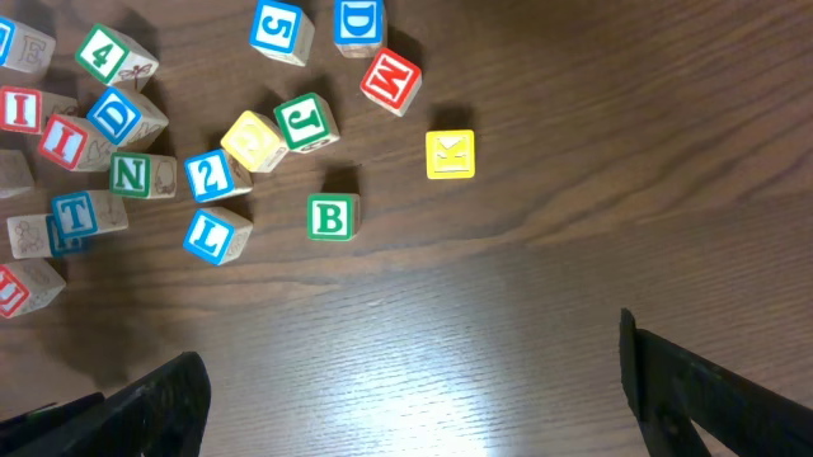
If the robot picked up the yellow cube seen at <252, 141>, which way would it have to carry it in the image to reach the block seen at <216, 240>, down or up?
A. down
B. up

A. down

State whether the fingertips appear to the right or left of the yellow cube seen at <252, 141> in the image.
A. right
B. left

A. right

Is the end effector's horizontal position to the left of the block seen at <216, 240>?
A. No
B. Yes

A. No

